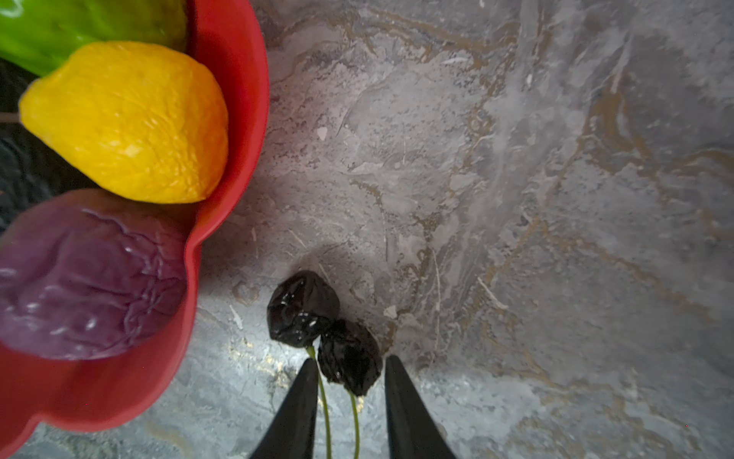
Which is nearer in depth, the spot at (190, 239) or the spot at (264, 350)?
1) the spot at (264, 350) 2) the spot at (190, 239)
2

How far apart, point to point, are the spot at (264, 350) and the spot at (100, 132)?
1) 3.6cm 2) 10.7cm 3) 6.2cm
2

Could you figure out which of the spot at (148, 346) and the spot at (100, 132) is farther away?
1) the spot at (148, 346) 2) the spot at (100, 132)
1

Depth estimate for the spot at (89, 88), please.
1) 3.5cm 2) 7.4cm
2

Camera-to-spot at (62, 61) range?
1) 32.5cm 2) 8.7cm 3) 16.8cm
2

how far away is the spot at (608, 189) from the spot at (89, 88)
1) 18.5cm 2) 9.0cm
1

What is the Euclidean distance between the spot at (62, 61) and the spot at (148, 346)?
1) 9.9cm 2) 5.0cm
1

